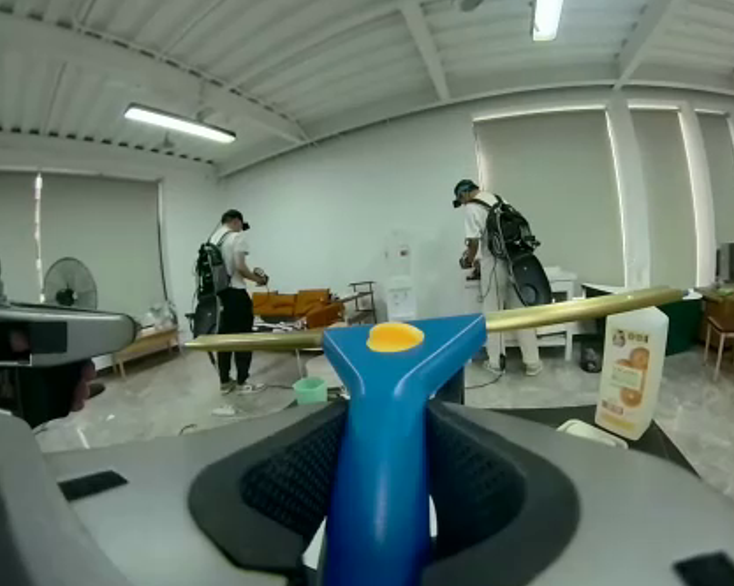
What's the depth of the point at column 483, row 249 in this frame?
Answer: 2.04 metres
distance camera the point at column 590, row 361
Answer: 1.91 metres
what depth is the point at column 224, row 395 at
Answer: 2.35 metres
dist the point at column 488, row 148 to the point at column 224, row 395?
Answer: 3.85 metres
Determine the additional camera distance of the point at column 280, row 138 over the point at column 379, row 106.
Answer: 0.72 metres
